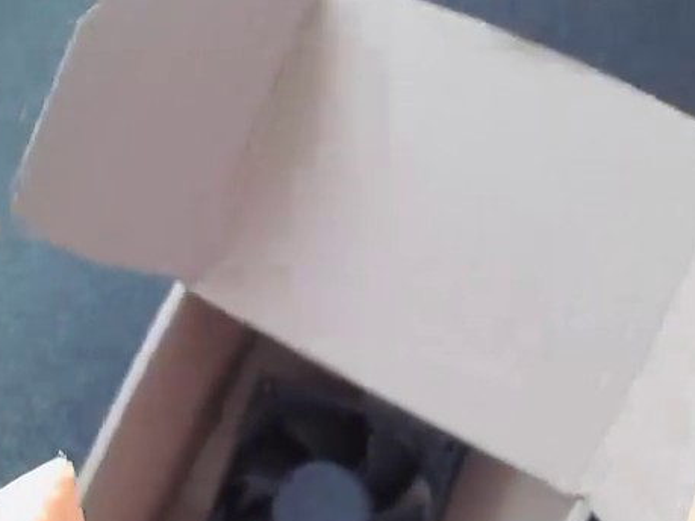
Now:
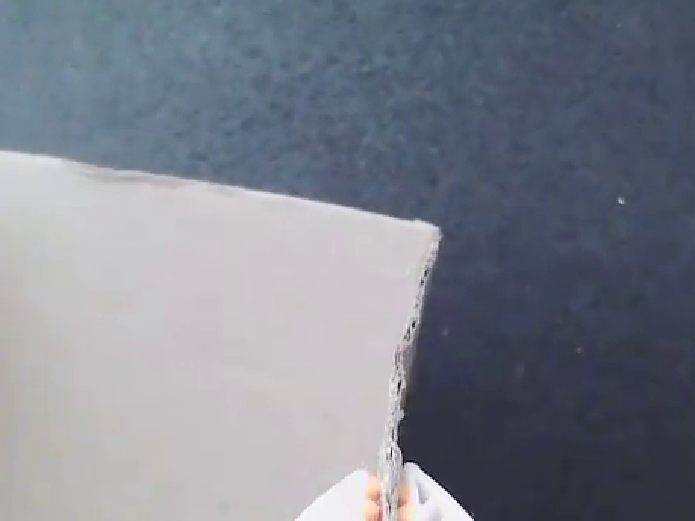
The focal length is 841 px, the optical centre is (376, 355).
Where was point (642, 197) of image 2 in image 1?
out of view
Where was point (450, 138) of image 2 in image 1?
hidden
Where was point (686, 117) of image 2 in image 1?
out of view
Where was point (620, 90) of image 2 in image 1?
out of view
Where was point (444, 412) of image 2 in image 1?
hidden
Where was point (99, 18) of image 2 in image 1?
out of view
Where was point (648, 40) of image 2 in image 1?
out of view
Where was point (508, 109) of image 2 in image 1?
out of view
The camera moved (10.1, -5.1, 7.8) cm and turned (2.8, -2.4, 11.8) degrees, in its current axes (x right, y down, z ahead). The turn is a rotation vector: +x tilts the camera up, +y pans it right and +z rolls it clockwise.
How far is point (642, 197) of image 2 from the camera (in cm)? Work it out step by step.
In image 1: out of view, so can't triangulate
Estimated depth ~ 27.7 cm
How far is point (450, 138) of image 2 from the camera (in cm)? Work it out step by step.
In image 1: hidden, so can't triangulate
Estimated depth ~ 29.9 cm
